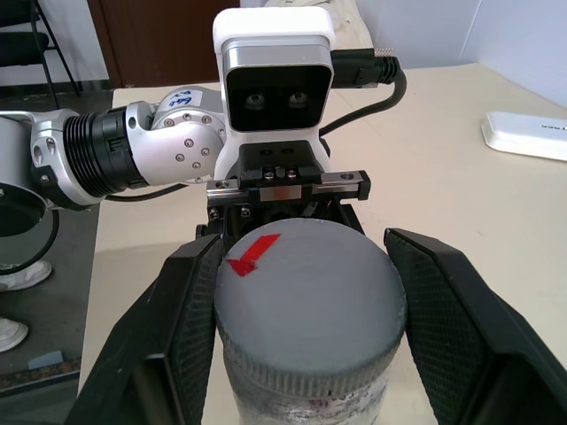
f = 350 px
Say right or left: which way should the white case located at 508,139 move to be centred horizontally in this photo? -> left
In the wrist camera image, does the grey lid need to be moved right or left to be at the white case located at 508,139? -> right
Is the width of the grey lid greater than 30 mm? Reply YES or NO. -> YES
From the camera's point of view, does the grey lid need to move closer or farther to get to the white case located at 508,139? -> farther
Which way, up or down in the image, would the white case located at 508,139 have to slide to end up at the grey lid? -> down
